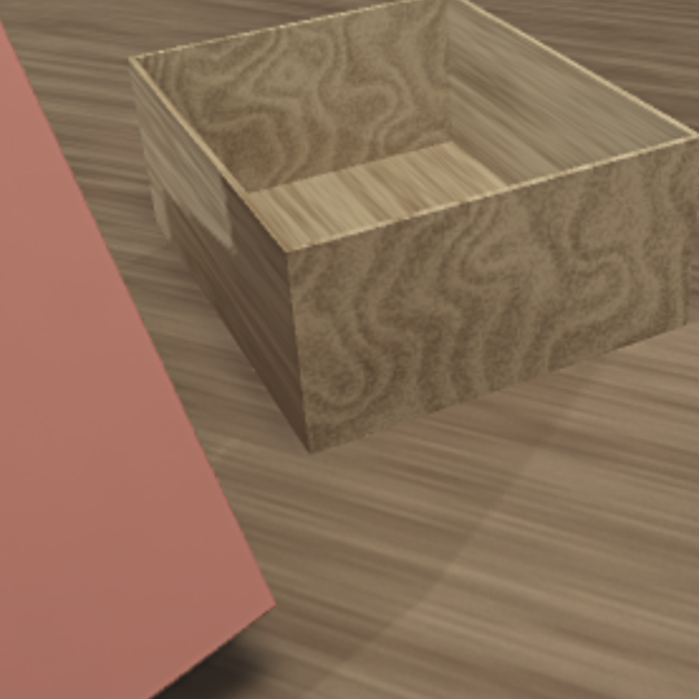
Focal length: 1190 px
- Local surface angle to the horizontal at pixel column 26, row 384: 60 degrees
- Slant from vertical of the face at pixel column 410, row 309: 0 degrees
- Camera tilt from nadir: 55 degrees
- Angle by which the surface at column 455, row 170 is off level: 0 degrees
